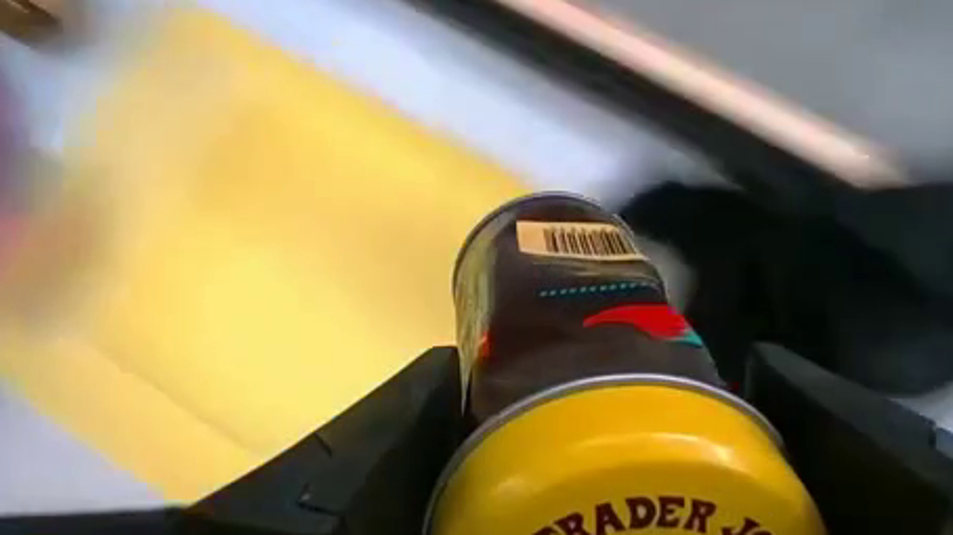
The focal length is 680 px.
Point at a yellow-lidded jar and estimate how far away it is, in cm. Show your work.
Pixel: (624, 521)
Edges: (433, 504), (813, 504)
Apparent span = 813 − 433 = 380 px
Actual span ≈ 4.2 cm
Distance = focal length × actual span ÷ apparent span = 680 × 4.2 ÷ 380 = 7.5 cm
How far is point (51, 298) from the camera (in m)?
0.363
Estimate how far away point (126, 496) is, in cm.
34.6
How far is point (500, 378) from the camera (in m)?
0.090
